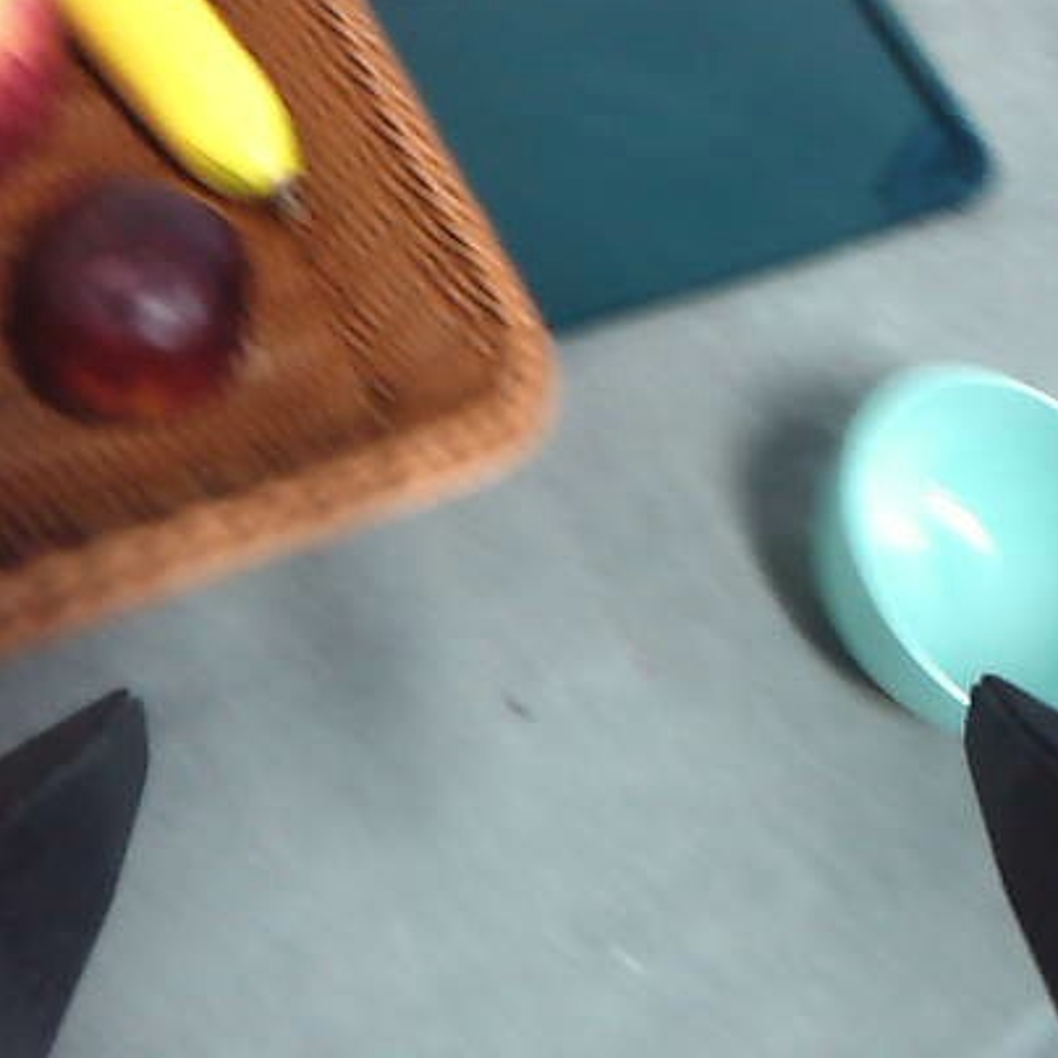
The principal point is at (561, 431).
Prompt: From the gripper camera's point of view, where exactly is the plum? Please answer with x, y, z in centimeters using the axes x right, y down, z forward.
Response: (-10.4, -3.3, 28.9)

